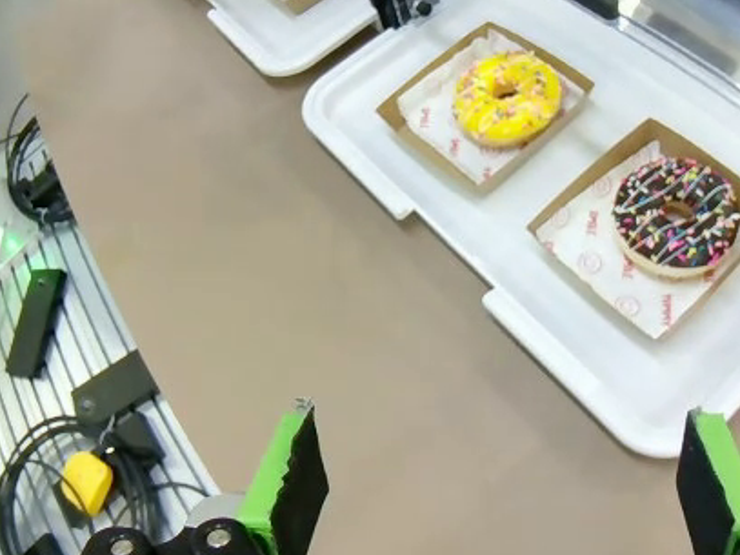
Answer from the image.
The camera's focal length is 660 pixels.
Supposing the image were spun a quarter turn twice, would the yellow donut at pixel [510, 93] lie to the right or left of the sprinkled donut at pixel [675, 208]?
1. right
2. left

1

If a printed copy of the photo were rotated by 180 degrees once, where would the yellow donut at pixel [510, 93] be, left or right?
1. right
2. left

2

